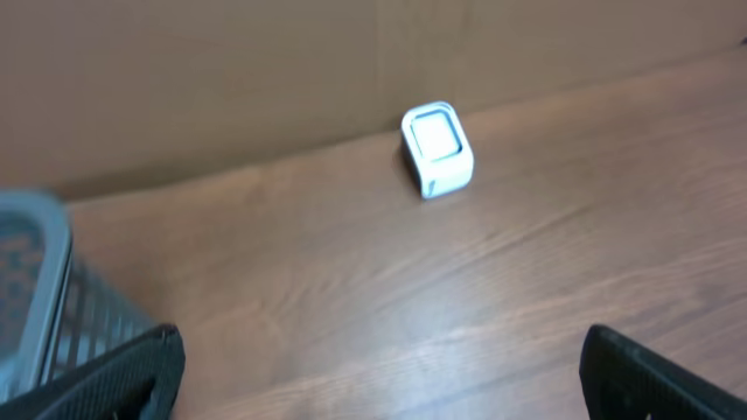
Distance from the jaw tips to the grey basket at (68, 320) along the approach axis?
I'd say 14.5 cm.
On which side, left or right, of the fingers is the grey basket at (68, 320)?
Easy: left.
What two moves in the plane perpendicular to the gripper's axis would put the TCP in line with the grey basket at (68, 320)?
Move 23.0 cm to the left and 12.5 cm down.
